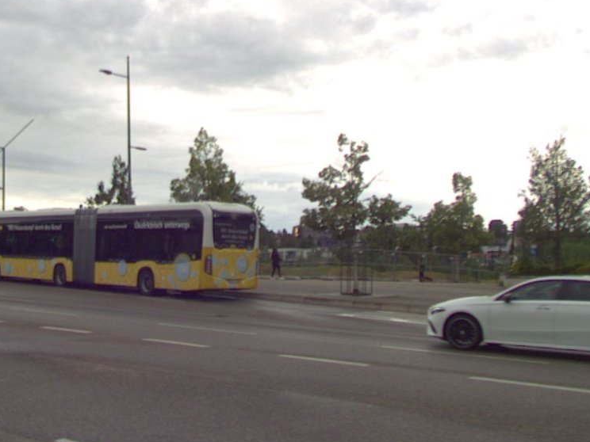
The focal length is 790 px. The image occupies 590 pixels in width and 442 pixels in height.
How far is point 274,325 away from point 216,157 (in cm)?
1521

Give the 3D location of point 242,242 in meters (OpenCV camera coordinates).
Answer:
(-1.90, 0.75, 27.73)

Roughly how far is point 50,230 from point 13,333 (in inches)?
738

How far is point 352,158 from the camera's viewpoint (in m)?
29.3

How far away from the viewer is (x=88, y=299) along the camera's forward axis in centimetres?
2852

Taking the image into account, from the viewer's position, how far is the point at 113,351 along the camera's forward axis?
41.1 feet

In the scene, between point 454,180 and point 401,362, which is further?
point 454,180

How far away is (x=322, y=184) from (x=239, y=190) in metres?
5.65

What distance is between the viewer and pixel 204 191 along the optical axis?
32610 millimetres

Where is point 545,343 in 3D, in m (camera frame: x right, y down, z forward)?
(4.24, 2.08, 14.71)

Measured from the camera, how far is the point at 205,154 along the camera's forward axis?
1322 inches

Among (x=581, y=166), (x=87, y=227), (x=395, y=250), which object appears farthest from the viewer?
(x=395, y=250)

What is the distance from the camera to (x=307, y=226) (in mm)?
28625

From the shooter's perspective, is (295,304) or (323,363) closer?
(323,363)

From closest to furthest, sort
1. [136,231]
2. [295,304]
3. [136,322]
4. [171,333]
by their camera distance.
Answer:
[171,333] < [136,322] < [295,304] < [136,231]

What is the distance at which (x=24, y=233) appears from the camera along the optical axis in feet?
114

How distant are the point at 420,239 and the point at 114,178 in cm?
2375

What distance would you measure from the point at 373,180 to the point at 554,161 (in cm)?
886

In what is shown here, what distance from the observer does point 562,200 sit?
112 feet

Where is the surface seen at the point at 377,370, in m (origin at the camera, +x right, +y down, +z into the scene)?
(1.09, 2.00, 11.23)

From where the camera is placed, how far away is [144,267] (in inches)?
1133

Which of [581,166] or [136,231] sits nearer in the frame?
[136,231]

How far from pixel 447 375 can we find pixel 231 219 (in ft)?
56.1
